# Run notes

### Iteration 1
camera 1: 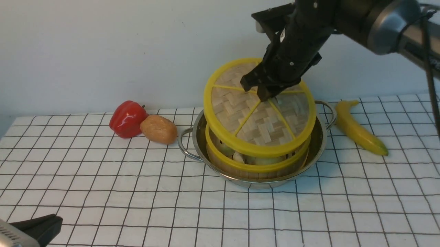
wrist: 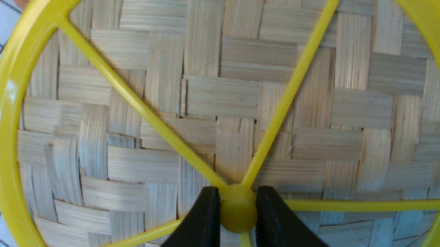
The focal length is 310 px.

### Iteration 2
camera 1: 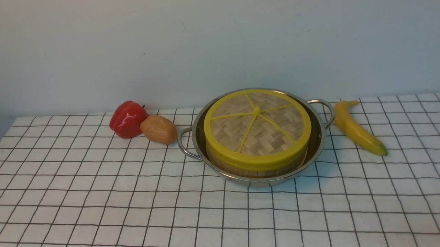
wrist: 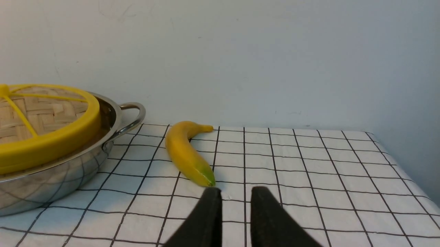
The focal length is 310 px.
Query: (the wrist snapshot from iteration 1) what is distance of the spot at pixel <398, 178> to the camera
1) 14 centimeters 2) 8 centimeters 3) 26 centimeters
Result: 1) 14 centimeters
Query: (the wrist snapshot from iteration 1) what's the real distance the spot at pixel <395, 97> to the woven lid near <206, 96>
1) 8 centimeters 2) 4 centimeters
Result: 1) 8 centimeters
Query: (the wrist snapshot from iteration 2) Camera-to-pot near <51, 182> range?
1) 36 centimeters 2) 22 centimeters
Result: 1) 36 centimeters
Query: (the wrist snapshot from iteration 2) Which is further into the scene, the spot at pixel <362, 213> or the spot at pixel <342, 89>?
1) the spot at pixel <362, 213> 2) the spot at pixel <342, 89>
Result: 2) the spot at pixel <342, 89>
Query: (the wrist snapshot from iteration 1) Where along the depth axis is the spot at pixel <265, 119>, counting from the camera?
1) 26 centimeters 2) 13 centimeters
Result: 2) 13 centimeters
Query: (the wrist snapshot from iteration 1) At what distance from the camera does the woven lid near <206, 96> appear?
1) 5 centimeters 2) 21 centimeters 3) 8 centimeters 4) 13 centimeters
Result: 4) 13 centimeters
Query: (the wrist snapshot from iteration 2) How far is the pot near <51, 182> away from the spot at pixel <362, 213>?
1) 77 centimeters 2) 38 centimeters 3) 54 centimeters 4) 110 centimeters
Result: 2) 38 centimeters
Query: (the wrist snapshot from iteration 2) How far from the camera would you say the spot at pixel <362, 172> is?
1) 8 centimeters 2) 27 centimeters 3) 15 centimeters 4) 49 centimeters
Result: 4) 49 centimeters
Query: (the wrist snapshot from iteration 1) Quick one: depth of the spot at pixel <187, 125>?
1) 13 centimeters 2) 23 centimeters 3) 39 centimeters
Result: 1) 13 centimeters
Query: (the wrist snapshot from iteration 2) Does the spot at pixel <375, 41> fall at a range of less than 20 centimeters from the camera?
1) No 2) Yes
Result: 1) No
